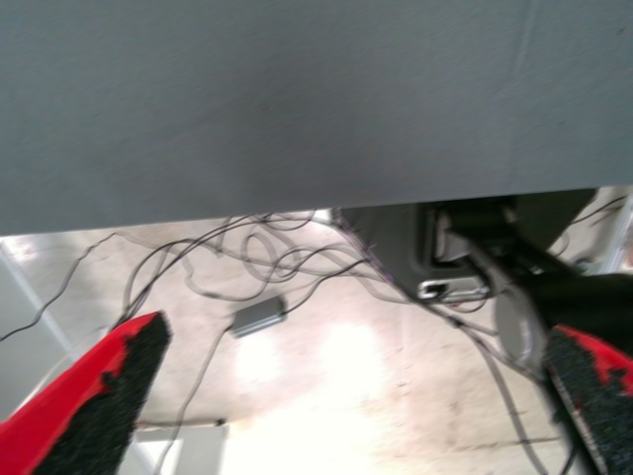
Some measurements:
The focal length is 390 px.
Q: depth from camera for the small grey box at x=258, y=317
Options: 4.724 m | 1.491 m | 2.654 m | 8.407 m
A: 1.491 m
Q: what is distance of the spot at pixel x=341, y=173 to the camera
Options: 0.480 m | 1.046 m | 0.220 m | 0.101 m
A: 0.220 m
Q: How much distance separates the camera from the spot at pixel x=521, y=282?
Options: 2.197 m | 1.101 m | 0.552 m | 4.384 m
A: 0.552 m
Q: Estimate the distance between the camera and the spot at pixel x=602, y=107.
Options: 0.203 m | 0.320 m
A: 0.203 m
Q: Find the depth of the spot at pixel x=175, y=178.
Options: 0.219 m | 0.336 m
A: 0.219 m
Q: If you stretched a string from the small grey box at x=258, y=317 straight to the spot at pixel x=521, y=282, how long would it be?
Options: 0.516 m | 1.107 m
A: 1.107 m
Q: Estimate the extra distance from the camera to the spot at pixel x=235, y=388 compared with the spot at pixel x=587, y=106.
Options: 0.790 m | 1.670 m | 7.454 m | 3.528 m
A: 1.670 m
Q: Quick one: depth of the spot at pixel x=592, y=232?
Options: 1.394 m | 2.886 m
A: 1.394 m
